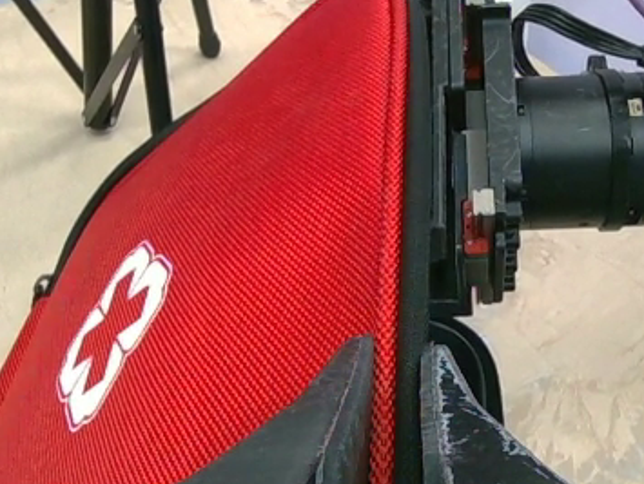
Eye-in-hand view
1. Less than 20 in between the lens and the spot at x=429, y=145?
Yes.
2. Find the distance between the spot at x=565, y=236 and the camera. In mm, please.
Roughly 588 mm.
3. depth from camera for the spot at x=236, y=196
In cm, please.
Roughly 21.6 cm.
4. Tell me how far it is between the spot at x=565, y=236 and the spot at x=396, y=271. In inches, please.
Roughly 18.9 in.
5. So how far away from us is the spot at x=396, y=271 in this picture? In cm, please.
Roughly 15.0 cm.
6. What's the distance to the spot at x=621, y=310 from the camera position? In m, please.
Roughly 0.540 m.
